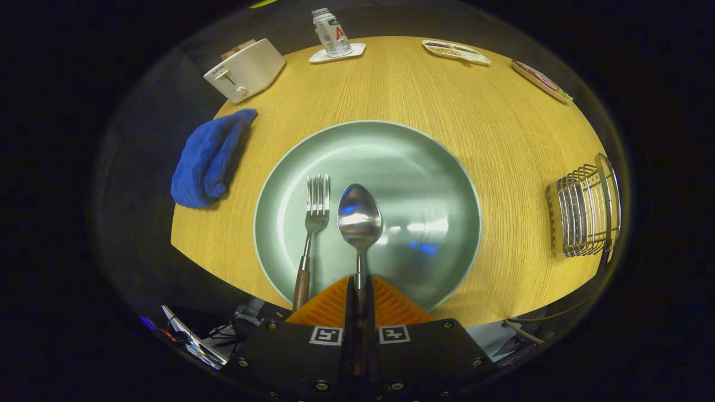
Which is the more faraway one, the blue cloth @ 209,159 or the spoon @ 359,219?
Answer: The blue cloth.
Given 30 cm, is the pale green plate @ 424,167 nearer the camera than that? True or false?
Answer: True.
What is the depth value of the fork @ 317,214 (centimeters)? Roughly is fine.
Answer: 17 cm.
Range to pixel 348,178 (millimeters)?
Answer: 171 mm.
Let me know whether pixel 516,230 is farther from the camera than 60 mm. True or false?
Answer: True.
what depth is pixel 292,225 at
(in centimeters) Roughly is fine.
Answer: 17 cm.
